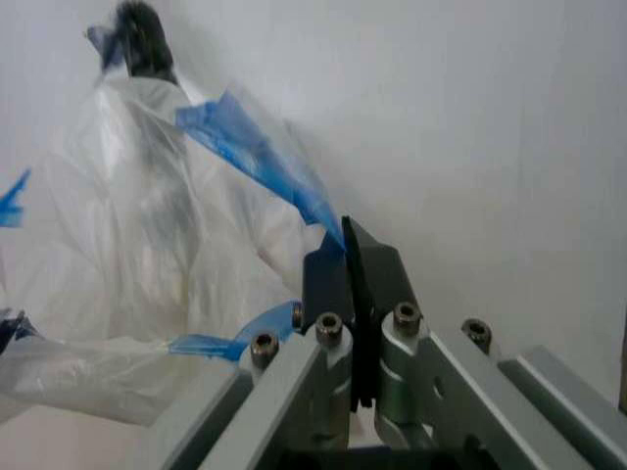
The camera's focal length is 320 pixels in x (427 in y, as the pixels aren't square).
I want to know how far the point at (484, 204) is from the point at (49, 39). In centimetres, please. Somewhere around 56.1 cm.
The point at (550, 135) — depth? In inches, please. Somewhere near 13.8 in.
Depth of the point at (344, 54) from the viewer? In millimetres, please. Depth: 354 mm.
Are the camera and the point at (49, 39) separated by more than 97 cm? Nope
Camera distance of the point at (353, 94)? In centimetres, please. Approximately 36.6 cm.
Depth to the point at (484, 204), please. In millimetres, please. It's roughly 383 mm from the lens.
